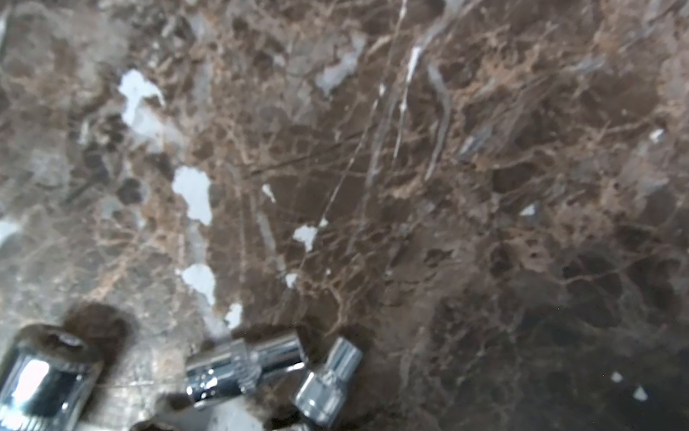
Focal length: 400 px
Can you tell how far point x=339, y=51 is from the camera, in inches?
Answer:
Approximately 4.0 inches.
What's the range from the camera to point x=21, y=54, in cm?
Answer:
Approximately 9.0 centimetres.
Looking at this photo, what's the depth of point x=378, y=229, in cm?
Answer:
Approximately 9.9 centimetres.
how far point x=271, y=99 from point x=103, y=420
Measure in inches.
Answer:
Approximately 3.2 inches.
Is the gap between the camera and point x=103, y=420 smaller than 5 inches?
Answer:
Yes.
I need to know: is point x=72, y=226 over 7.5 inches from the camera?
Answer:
No.
